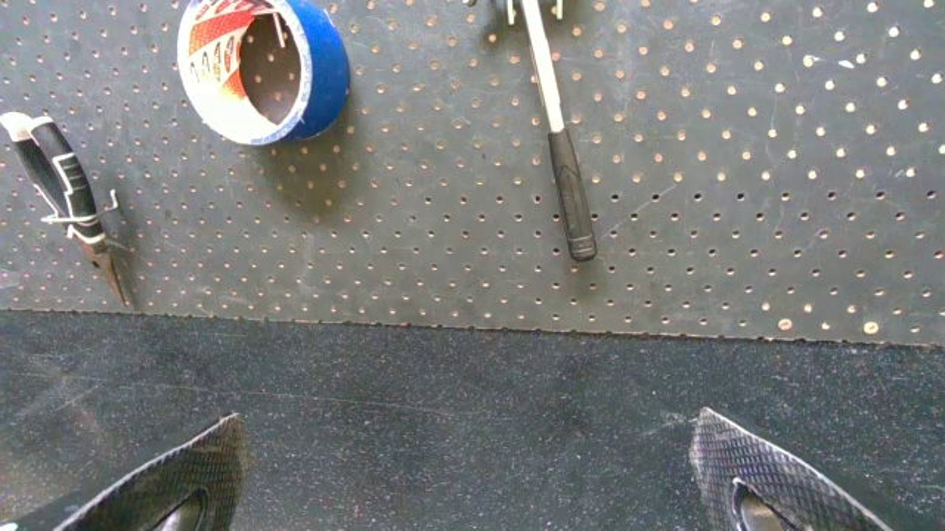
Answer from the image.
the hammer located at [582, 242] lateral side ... Right
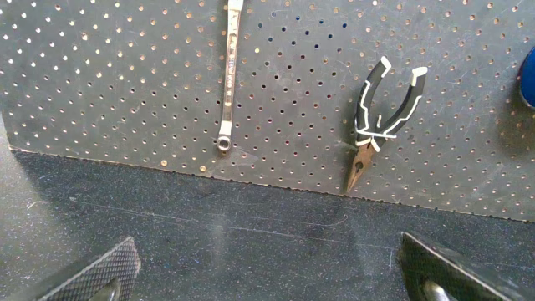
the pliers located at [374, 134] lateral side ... Right
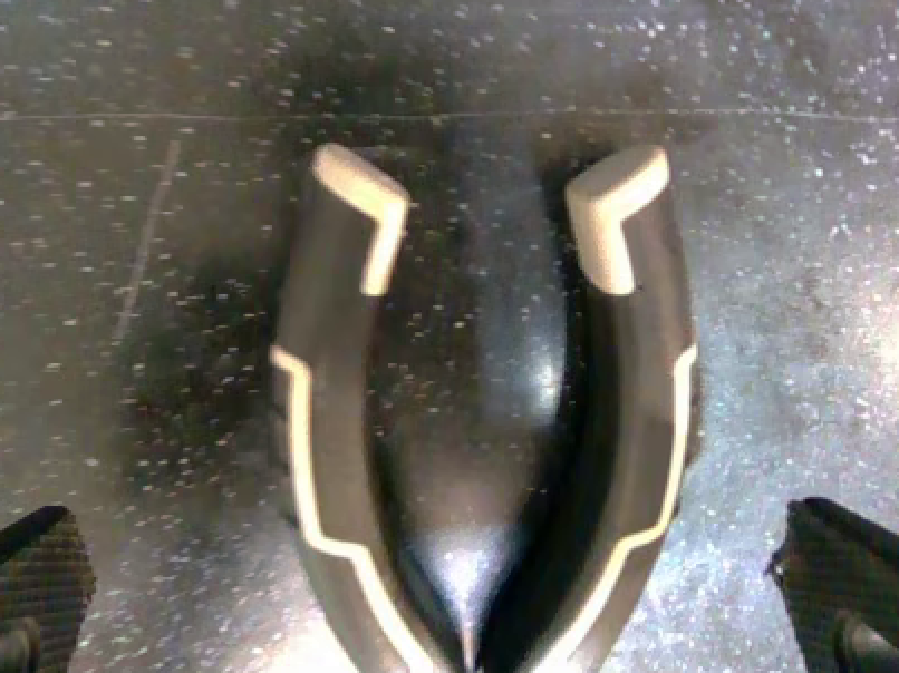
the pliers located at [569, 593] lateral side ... Right
